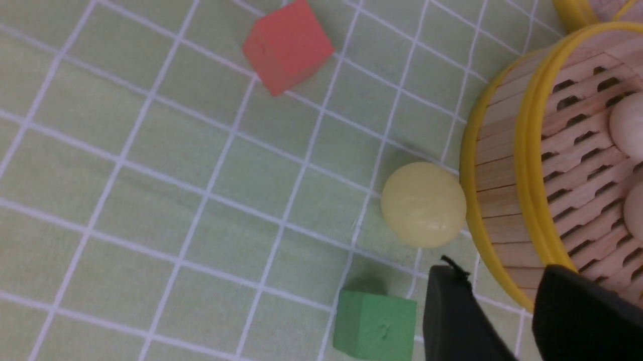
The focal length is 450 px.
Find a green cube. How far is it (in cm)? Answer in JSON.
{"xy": [373, 336], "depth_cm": 24.8}
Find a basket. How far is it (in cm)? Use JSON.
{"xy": [543, 232], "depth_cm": 26.9}
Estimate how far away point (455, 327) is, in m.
0.088
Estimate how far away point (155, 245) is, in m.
0.245
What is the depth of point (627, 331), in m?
0.088
